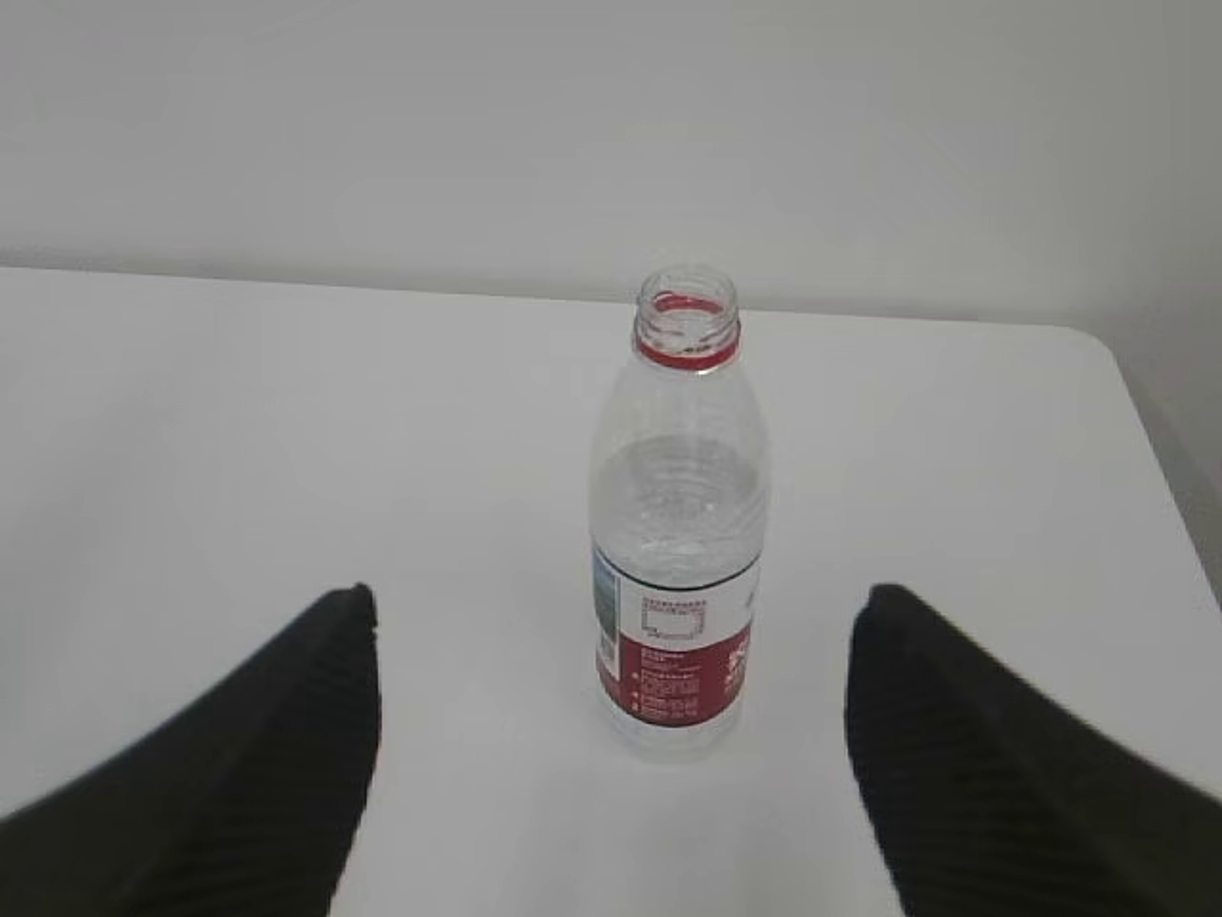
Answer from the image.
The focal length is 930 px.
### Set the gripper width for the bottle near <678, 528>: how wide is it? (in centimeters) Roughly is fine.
approximately 6 centimeters

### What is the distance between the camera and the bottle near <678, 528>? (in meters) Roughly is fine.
approximately 0.30 meters

